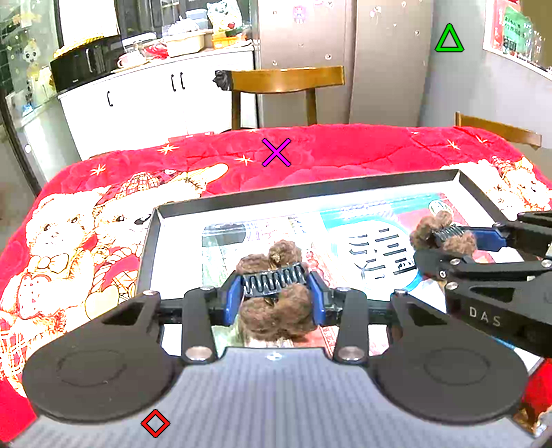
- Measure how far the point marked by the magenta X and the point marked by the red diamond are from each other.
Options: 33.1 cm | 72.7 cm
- 33.1 cm
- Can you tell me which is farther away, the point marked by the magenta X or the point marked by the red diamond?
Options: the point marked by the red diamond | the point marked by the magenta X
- the point marked by the magenta X
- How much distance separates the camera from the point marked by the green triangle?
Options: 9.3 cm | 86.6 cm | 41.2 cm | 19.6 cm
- 86.6 cm
